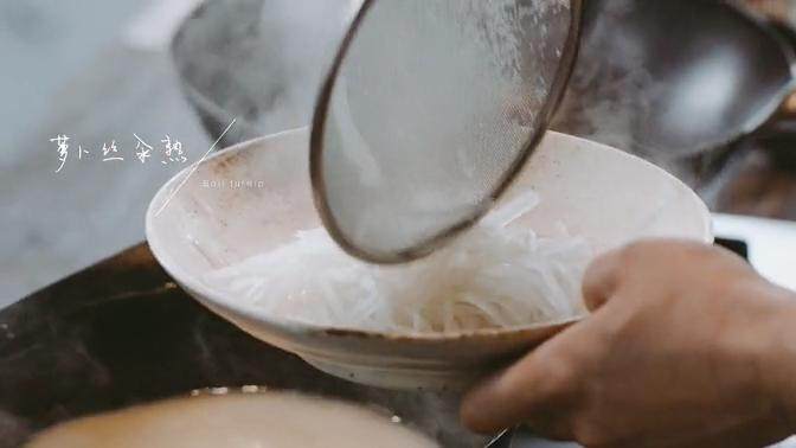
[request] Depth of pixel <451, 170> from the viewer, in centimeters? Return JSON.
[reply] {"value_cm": 58.6}
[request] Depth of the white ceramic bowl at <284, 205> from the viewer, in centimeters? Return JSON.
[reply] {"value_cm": 63.1}
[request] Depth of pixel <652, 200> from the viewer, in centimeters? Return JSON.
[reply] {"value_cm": 59.7}
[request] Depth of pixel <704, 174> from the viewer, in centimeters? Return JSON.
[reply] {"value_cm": 72.9}
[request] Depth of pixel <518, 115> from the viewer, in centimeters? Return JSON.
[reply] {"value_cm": 59.8}
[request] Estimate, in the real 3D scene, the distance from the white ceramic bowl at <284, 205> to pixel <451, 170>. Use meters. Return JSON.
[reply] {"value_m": 0.084}
